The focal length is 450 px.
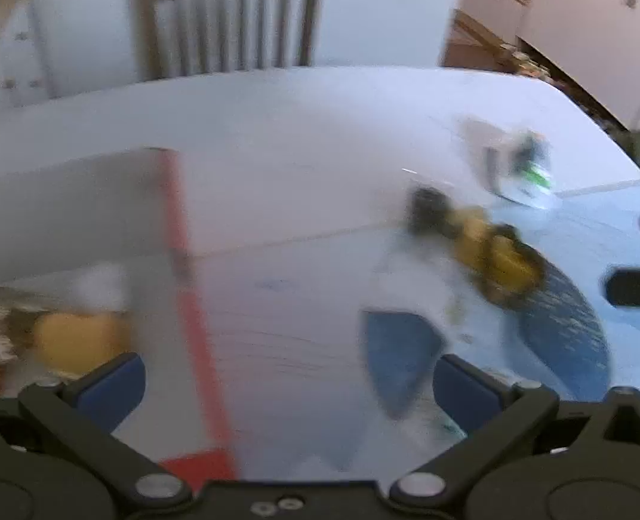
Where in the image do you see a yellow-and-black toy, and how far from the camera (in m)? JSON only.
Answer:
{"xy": [492, 252], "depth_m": 0.352}

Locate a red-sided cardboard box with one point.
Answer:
(180, 258)

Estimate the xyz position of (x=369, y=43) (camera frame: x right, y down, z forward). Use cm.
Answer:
(15.1, -63.6, 120.2)

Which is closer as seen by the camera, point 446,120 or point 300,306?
point 300,306

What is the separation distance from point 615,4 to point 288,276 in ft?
7.15

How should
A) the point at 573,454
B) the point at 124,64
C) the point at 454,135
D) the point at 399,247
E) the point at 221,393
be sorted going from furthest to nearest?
the point at 124,64
the point at 454,135
the point at 399,247
the point at 221,393
the point at 573,454

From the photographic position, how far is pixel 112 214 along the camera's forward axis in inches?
12.59

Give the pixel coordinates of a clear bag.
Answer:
(516, 169)

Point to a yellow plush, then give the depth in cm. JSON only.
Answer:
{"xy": [80, 336], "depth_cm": 24.9}

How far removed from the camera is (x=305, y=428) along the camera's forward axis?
29.7 cm

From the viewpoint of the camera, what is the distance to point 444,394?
0.12 m

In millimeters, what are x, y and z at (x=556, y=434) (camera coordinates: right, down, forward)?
(51, 37, 80)

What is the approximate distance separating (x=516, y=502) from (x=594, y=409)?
0.128 feet

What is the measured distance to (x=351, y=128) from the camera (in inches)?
19.46

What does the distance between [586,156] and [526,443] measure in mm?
634

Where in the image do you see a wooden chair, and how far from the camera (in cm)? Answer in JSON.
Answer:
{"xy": [230, 19], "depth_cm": 99.7}

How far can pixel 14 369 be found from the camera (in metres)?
0.26

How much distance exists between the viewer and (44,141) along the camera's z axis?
16.58 inches

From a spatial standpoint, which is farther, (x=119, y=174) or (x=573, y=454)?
(x=119, y=174)

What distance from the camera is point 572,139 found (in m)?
0.58

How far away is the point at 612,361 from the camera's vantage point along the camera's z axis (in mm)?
337

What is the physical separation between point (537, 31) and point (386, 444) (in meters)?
2.42
